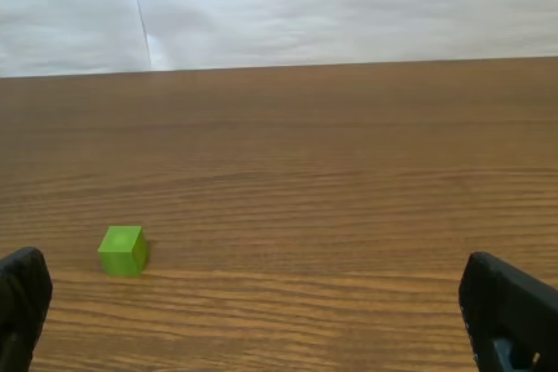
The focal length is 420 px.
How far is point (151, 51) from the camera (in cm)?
64.2
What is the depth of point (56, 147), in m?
0.486
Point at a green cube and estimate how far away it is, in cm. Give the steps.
Pixel: (123, 248)
Edges: (122, 226), (122, 275)
Size in pixels = 275 - 226 = 49 px
Physical size ≈ 3.7 cm
Depth = focal length · physical size / size in pixels = 420 · 3.7 / 49 = 31.7 cm
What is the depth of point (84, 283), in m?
0.315
